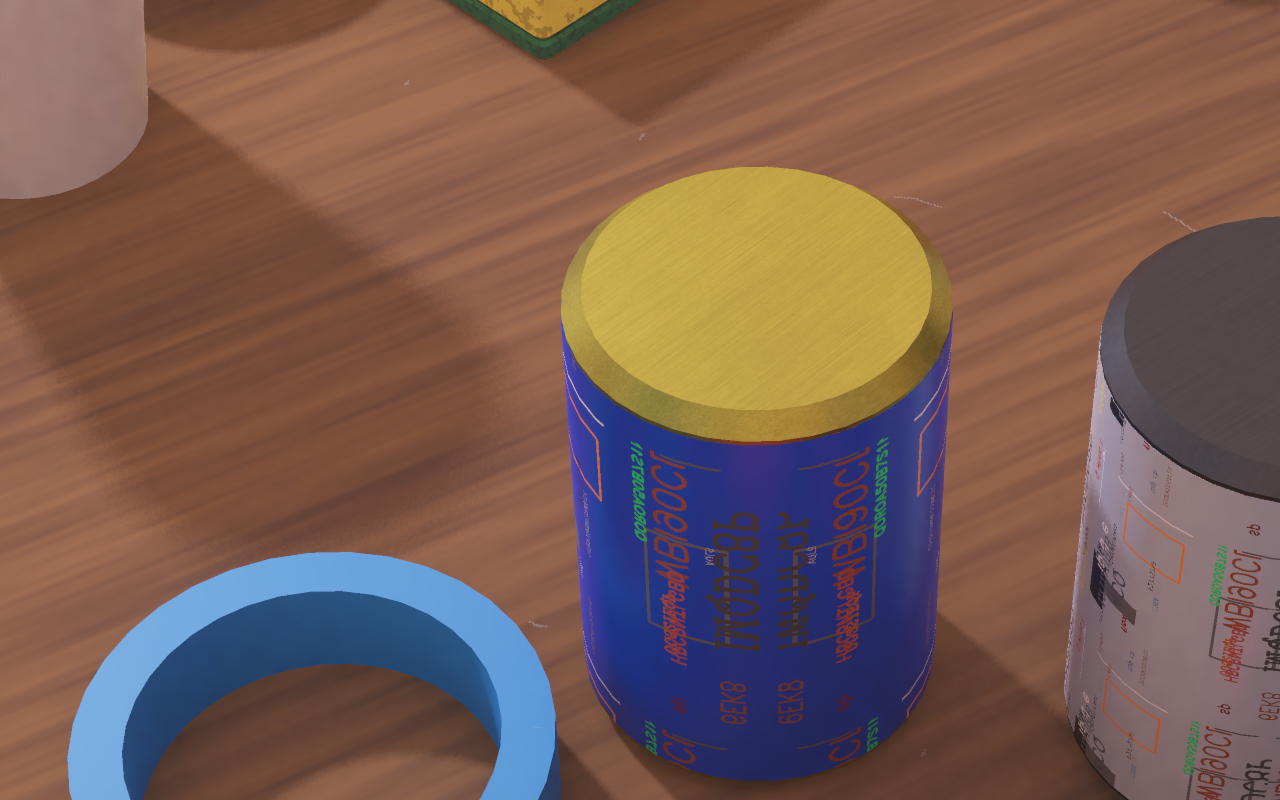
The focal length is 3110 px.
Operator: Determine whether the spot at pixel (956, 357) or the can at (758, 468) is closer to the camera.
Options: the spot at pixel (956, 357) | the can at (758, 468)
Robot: the can at (758, 468)
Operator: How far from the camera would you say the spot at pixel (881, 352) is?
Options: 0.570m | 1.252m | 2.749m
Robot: 0.570m
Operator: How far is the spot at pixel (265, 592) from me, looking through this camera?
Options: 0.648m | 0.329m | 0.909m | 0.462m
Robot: 0.648m
